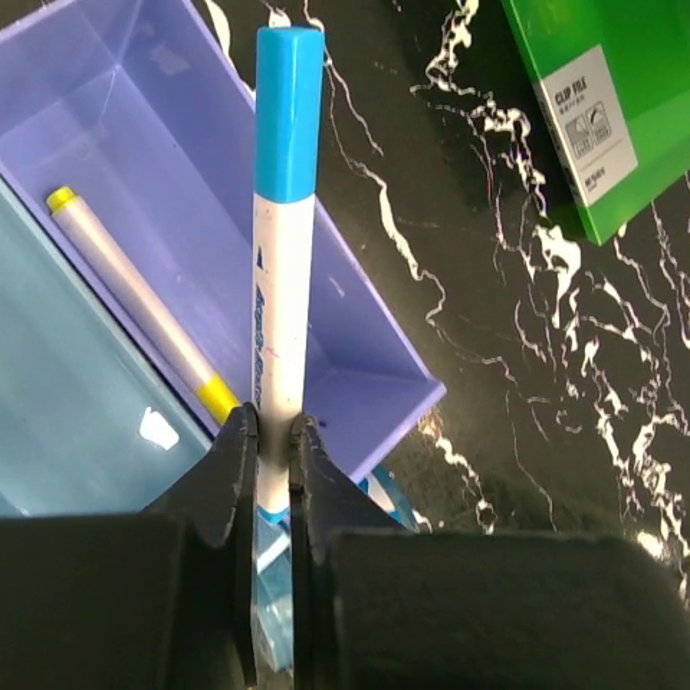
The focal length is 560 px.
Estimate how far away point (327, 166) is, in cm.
26.0
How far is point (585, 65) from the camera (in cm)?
29.4
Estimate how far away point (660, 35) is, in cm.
31.8
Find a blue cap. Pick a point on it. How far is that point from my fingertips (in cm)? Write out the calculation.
Where the fingertips would meet: pixel (278, 423), depth ≈ 14.9 cm
Blue cap: pixel (291, 53), depth ≈ 9.8 cm
Forward = object depth - fingertip depth = 9.8 - 14.9 = -5.1 cm
Right of the fingertips ≈ 0.3 cm
Down from the fingertips ≈ -7.1 cm
Distance = √(forward² + right² + down²) = √((-5.1)² + 0.3² + (-7.1)²) = 8.7 cm
